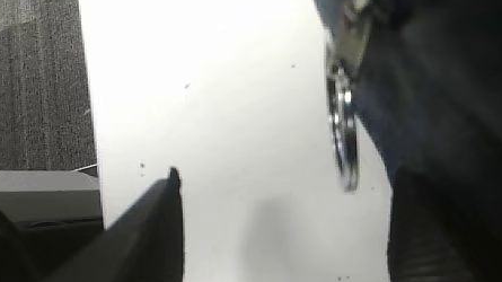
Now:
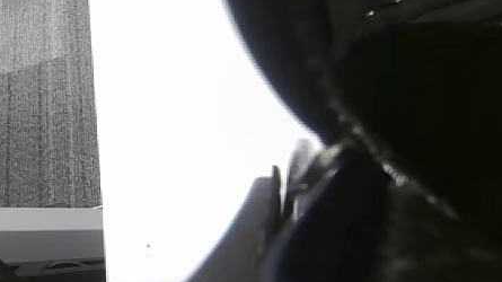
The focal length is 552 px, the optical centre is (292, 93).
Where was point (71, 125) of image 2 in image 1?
[44, 91]
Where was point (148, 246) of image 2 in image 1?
[142, 164]
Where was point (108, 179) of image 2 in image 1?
[99, 102]
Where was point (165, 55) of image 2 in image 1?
out of view
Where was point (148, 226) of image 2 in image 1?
[141, 145]
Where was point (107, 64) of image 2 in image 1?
out of view
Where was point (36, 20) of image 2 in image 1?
out of view
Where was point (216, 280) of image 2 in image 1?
on the gripper
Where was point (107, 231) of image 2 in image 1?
[101, 152]
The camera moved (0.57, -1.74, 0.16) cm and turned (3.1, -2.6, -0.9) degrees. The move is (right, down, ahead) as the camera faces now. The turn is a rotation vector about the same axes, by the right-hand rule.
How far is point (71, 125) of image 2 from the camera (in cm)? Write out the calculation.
Match in image 1: (44, 91)
Lens distortion: small
Corrected for the turn = (44, 91) rotated by (-3.1, 2.6, 0.9) degrees = (73, 117)
Disparity in y = 117 - 125 = -8 px, too small to triangulate
Depth: about 113.2 cm
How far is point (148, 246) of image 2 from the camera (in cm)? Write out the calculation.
Match in image 1: (142, 164)
Lens distortion: small
Corrected for the turn = (142, 164) rotated by (-3.1, 2.6, 0.9) degrees = (166, 191)
Disparity in y = 191 - 246 = -55 px
Pixels from centre = 191 - 93 = 98 px
Depth = (focal length * move down - pixels from centre * move ahead) / disparity = (552 * (-1.74) - 98 * 0.16) / (-55) = (-960.48 - 15.68) / (-55) = -976.16 / (-55) = 17.7 cm
